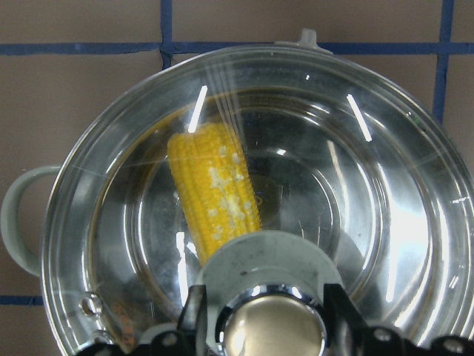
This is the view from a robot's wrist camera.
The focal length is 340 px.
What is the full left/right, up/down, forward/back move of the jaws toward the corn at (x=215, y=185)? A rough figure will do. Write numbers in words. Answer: One inch left, two inches up, three inches forward.
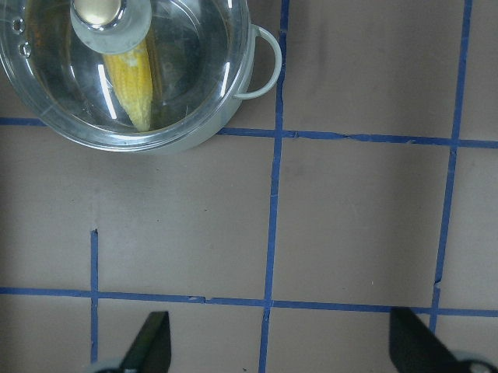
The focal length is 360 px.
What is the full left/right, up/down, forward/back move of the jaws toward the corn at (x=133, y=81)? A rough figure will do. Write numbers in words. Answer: Six inches left, six inches up, ten inches forward.
